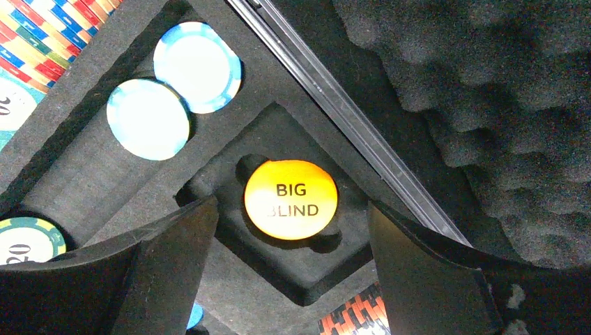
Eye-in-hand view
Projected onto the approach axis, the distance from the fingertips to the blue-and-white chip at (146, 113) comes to 3 cm.
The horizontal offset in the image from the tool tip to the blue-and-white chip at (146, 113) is 7 cm left.
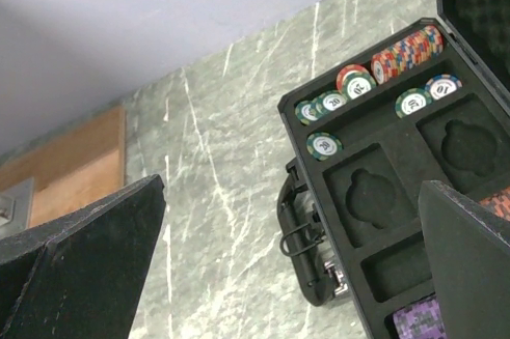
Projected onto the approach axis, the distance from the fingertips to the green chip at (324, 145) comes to 23 cm.
